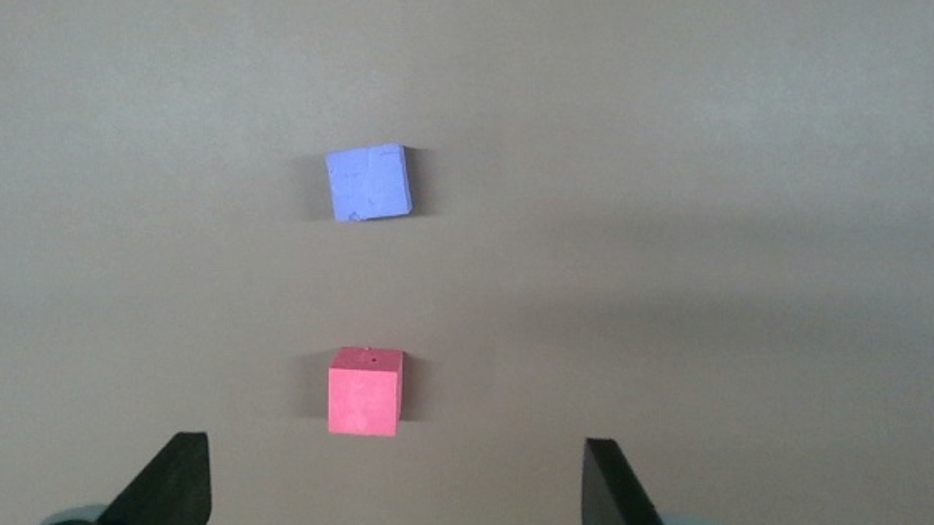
Along the approach direction, how far is the purple-blue cube at x=368, y=177 past the fingertips?
14.6 in.
Project the fingertip-to-pinkish-red cube at x=363, y=373 vector onto the approach axis: how long is it?
14.8 in.
which way in the cam pic up or down so the jaws face the purple-blue cube at x=368, y=177
Up.
